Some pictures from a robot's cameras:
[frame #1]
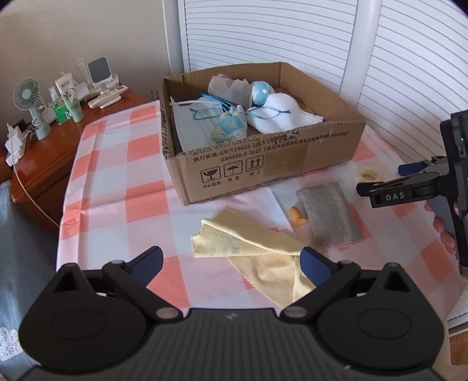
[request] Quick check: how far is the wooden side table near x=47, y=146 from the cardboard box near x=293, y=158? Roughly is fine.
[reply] Roughly 25 inches.
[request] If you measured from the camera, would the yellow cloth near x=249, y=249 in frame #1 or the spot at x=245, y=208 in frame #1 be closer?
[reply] The yellow cloth near x=249, y=249 in frame #1.
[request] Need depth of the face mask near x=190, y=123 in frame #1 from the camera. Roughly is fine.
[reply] Roughly 12 inches.
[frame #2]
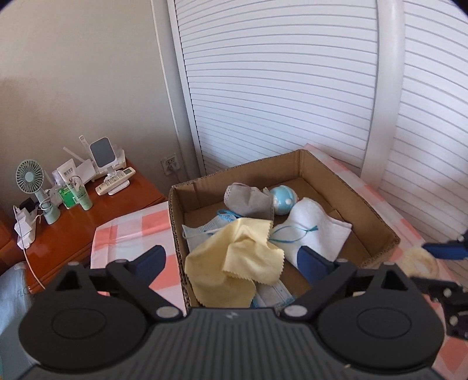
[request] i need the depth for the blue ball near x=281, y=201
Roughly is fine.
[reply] Roughly 13 inches.
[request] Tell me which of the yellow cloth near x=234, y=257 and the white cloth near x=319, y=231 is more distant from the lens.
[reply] The white cloth.
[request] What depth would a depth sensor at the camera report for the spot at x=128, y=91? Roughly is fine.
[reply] Roughly 28 inches.
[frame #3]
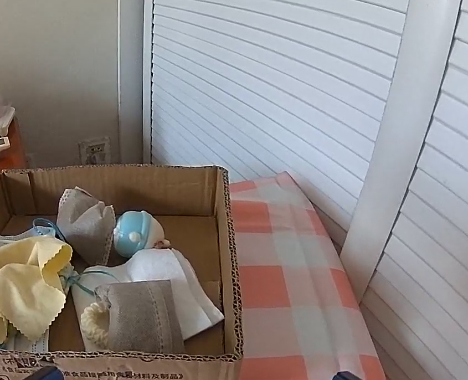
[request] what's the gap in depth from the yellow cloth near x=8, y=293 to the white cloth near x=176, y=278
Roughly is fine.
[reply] Roughly 2 inches.
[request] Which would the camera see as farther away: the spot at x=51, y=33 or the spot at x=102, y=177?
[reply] The spot at x=51, y=33.
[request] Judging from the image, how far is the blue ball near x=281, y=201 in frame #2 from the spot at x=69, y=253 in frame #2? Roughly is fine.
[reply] Roughly 20 inches.
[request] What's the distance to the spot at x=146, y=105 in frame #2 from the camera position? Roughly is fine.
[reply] Roughly 31 inches.
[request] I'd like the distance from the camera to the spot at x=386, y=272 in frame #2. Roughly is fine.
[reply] Roughly 3 inches.
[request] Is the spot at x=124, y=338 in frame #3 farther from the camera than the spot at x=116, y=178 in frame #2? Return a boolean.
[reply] False
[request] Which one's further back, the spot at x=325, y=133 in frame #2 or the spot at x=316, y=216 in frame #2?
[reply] The spot at x=325, y=133 in frame #2.
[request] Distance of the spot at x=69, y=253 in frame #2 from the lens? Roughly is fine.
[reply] Roughly 16 inches.
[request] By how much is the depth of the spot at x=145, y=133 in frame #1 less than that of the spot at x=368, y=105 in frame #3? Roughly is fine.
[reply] 3 inches.
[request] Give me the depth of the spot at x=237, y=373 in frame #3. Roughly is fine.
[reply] Roughly 9 inches.
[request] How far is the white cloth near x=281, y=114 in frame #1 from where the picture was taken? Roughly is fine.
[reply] Roughly 12 inches.
